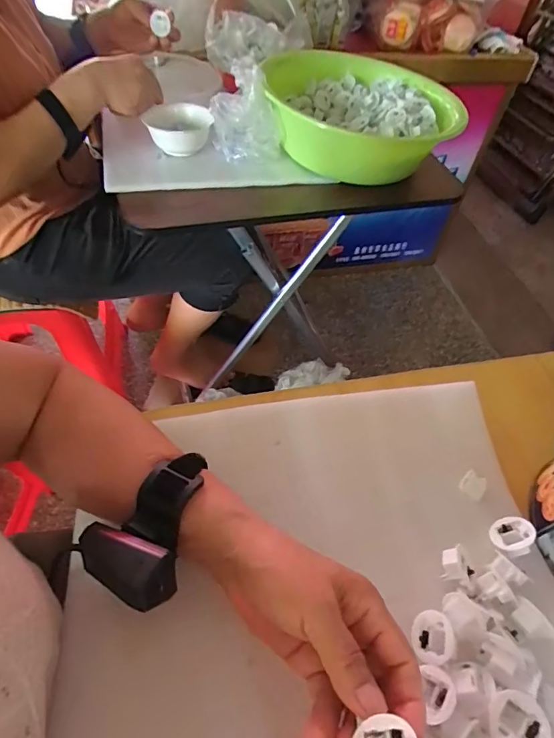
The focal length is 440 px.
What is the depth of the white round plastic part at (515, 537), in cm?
35.4
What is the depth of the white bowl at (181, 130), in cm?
72.1
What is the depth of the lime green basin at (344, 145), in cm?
77.5
